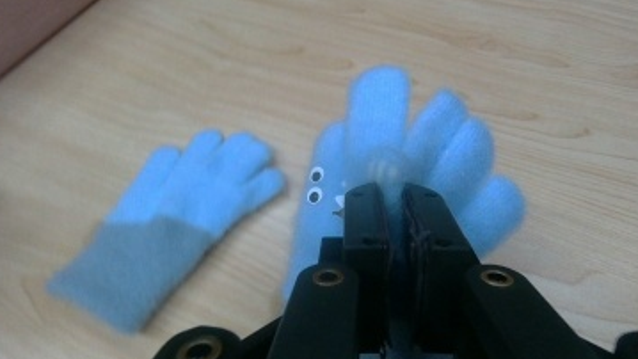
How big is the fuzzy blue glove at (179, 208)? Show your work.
Actual span ≈ 12.7 cm
Opposite edges: (80, 307), (252, 137)
Apparent span = √((252 − 80)² + (307 − 137)²) = 242 px
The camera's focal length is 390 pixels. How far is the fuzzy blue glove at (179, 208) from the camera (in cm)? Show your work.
Depth = focal length × actual span / apparent span = 390 × 12.7 / 242 = 20.5 cm
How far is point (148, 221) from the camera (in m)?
0.210
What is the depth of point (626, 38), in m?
0.291
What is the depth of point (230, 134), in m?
0.257
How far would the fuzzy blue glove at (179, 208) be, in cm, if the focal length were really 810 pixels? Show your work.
Depth = focal length × actual span / apparent span = 810 × 12.7 / 242 = 42.5 cm
